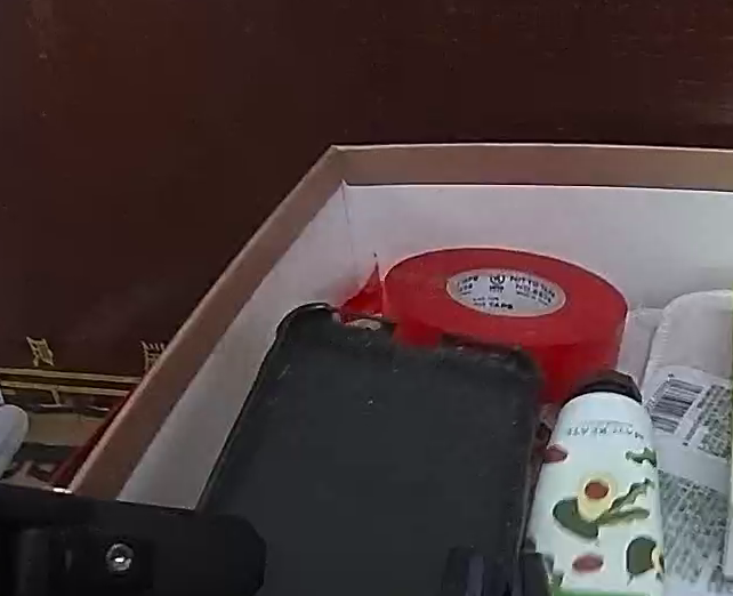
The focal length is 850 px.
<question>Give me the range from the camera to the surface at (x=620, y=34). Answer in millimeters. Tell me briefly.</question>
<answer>Estimated at 273 millimeters.</answer>
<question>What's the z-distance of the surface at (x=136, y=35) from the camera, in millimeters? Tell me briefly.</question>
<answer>326 millimeters or so.</answer>
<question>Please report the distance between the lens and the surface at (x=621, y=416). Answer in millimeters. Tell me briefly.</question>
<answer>Somewhere near 190 millimeters.</answer>
